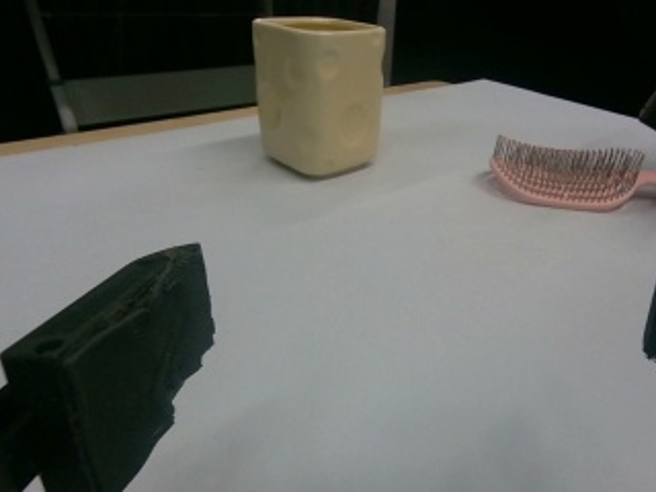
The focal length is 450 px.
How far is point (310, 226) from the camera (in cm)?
29.9
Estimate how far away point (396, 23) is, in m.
1.554
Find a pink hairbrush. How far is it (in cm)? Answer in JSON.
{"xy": [579, 179], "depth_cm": 35.7}
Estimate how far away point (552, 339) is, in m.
0.223
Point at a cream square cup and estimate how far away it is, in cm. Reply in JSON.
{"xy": [316, 54], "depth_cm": 30.6}
